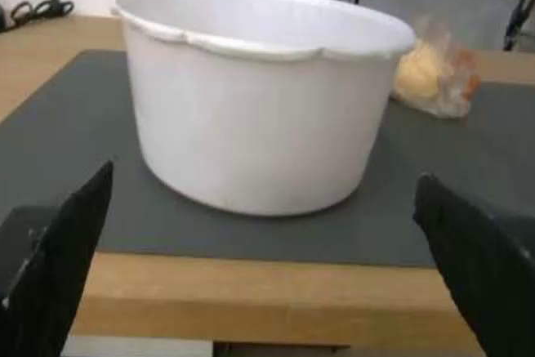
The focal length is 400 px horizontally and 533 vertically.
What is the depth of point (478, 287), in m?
0.097
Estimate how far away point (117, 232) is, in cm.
26.2
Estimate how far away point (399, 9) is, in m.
2.890
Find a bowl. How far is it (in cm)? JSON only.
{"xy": [261, 95], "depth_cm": 23.7}
